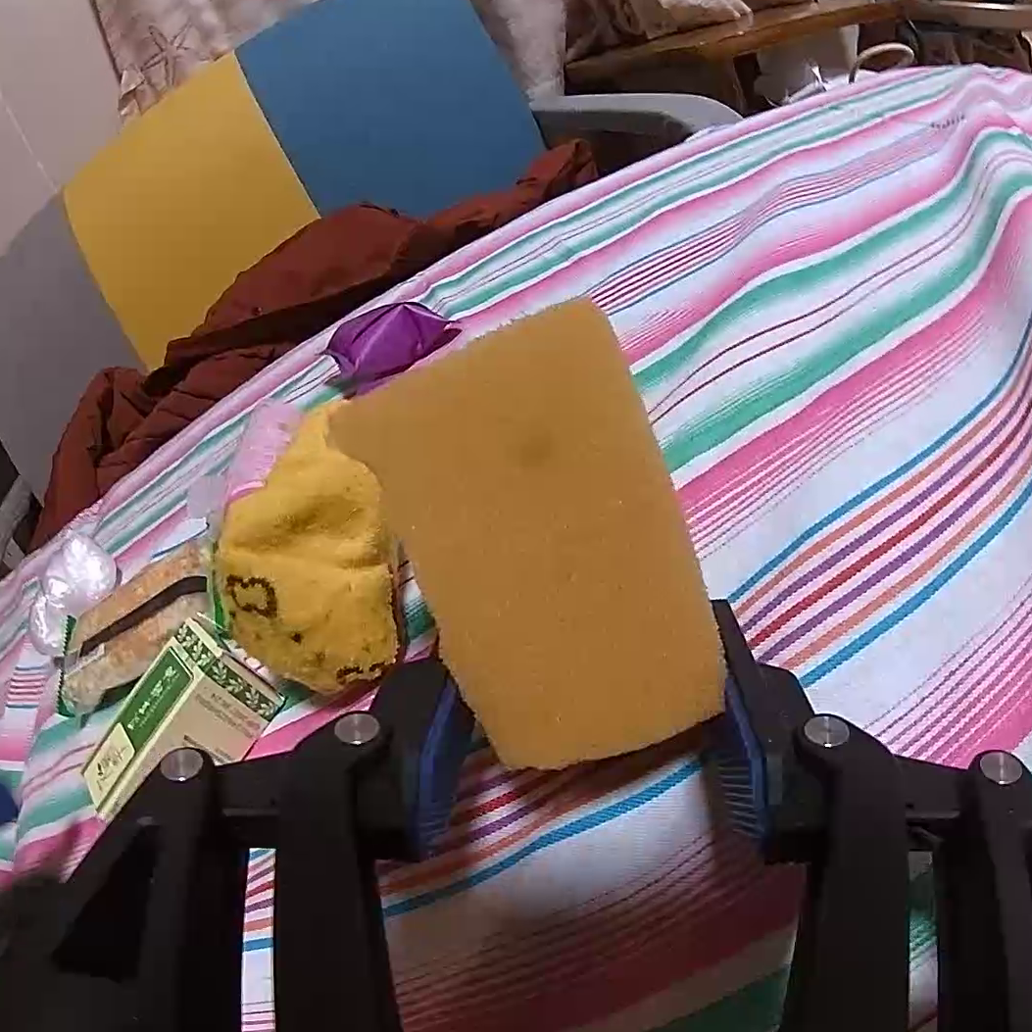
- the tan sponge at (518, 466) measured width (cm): 4.1
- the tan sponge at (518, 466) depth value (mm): 87
